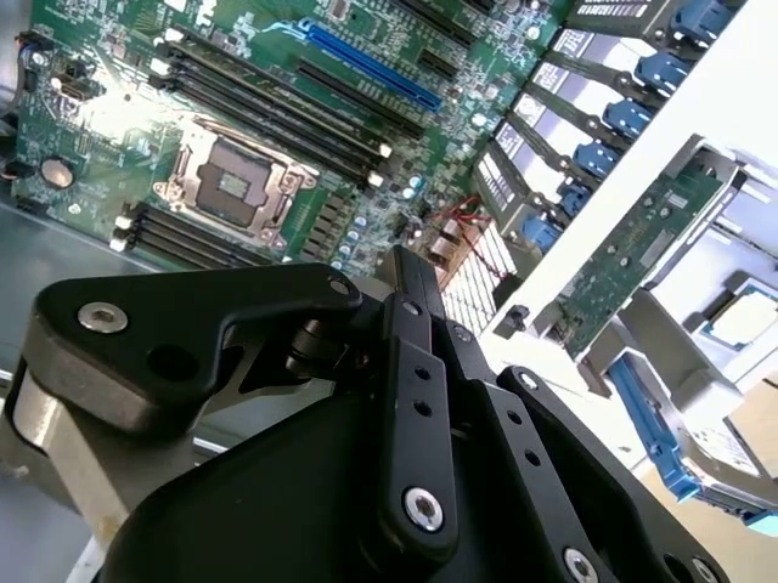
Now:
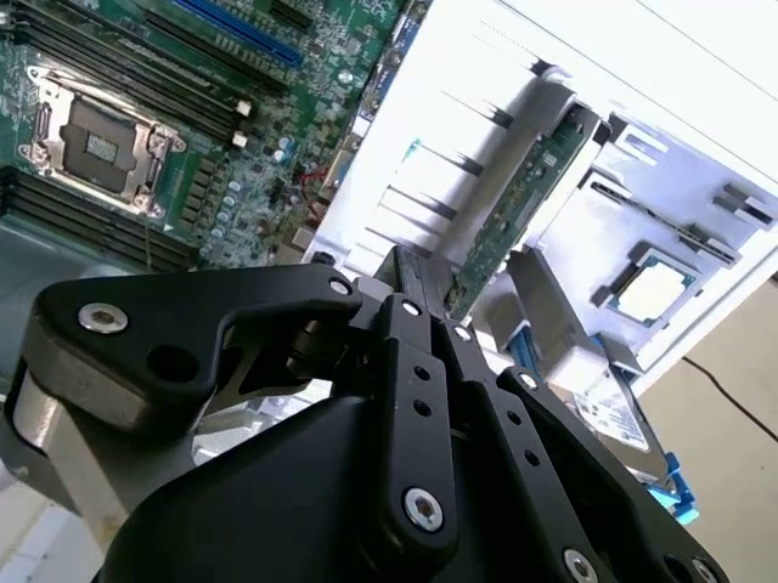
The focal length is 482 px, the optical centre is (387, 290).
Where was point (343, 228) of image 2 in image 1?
[545, 284]
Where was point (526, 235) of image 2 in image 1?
[655, 272]
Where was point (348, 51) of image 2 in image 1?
[484, 96]
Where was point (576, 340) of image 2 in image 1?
[713, 376]
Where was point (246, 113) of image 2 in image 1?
[387, 155]
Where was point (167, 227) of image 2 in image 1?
[285, 259]
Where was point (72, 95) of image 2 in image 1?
[215, 137]
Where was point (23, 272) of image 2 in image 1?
hidden
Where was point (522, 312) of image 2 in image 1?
[626, 341]
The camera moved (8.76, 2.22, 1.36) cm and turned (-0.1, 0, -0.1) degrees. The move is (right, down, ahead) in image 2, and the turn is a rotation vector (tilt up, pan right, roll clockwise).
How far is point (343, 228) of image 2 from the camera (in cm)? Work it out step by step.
Match in image 1: (545, 284)
Lens distortion: small
Without the rotation = (545, 284) rotated by (0.1, 0, 0.1) degrees = (545, 283)
Shift in x = 545 − 343 = 202 px
Pixels from centre = 545 − 387 = 158 px
Depth = (focal length × move right − pixels from centre × move ahead) ÷ shift = (482 × 8.76 − 158 × 1.36) ÷ 202 = (4222.32 − 214.88) ÷ 202 = 4007.44 ÷ 202 = 19.8 cm
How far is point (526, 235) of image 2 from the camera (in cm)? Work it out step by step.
Match in image 1: (655, 272)
Lens distortion: small
Without the rotation = (655, 272) rotated by (0.1, 0, 0.1) degrees = (655, 272)
Shift in x = 655 − 526 = 129 px
Pixels from centre = 655 − 387 = 268 px
Depth = (focal length × move right − pixels from centre × move ahead) ÷ shift = (482 × 8.76 − 268 × 1.36) ÷ 129 = (4222.32 − 364.48) ÷ 129 = 3857.84 ÷ 129 = 29.9 cm
